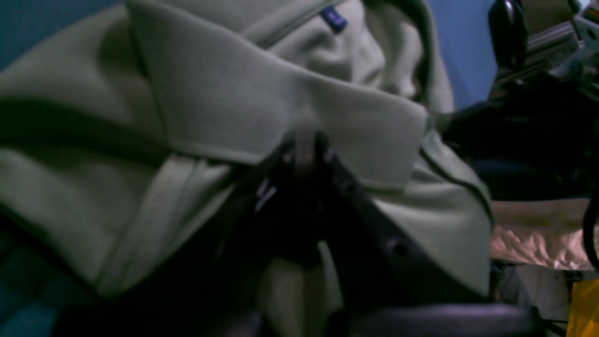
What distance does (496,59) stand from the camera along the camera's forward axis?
0.343m

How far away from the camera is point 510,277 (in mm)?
1900

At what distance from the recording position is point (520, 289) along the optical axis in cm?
198.4

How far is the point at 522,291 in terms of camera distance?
2001mm
